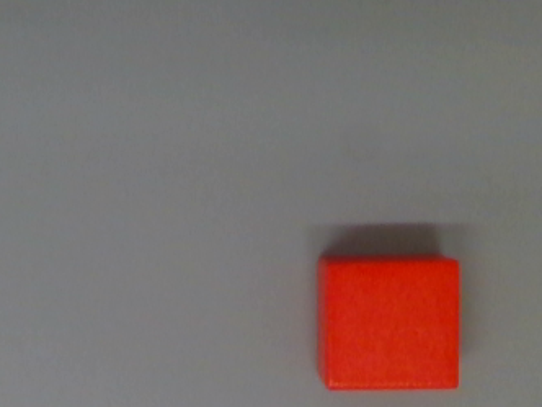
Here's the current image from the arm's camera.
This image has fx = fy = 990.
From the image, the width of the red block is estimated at 4.6 cm.
